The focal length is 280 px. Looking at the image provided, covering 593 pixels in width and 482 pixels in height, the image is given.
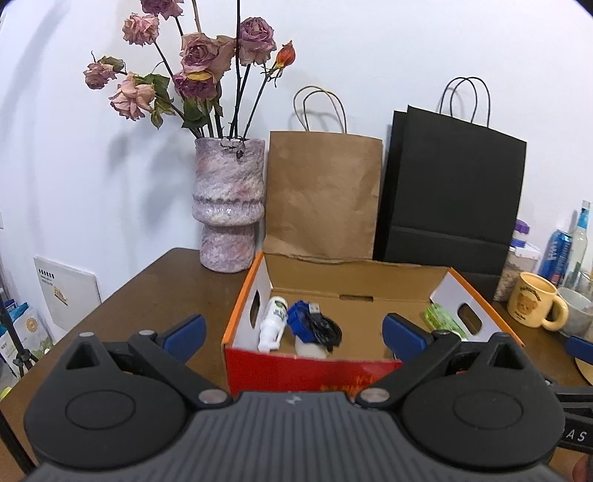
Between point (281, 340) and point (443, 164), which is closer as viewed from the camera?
point (281, 340)

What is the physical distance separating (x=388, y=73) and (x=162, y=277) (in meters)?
0.57

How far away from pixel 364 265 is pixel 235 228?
228mm

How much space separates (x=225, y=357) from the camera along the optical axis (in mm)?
223

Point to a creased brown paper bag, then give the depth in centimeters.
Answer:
[322, 197], 47.6 centimeters

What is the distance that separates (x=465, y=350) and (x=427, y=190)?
380 mm

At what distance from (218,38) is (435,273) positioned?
502 millimetres

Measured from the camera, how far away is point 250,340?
28.9cm

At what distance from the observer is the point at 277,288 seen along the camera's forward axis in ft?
1.48

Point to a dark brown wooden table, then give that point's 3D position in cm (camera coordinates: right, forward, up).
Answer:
(155, 293), at (-22.6, 40.4, -7.4)

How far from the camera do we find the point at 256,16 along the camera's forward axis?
16.51 inches

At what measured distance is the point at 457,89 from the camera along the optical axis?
0.43 m

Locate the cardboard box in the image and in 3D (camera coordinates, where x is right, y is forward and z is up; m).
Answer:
[315,371], at (0.017, 0.222, -0.107)

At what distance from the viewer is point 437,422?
46mm

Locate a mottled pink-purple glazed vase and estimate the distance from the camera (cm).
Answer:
(229, 204), 44.4 cm

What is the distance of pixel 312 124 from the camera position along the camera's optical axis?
497 millimetres

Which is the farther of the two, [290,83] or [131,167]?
[131,167]

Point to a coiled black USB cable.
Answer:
[318,326]

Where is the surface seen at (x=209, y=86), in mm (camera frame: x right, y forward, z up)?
(-117, 319, 220)

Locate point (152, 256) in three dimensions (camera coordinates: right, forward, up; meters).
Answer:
(-0.369, 0.646, -0.022)

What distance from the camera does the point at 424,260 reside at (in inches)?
17.30

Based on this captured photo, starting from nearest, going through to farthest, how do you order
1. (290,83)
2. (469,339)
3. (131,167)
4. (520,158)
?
(469,339) < (520,158) < (290,83) < (131,167)

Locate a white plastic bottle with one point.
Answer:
(273, 323)
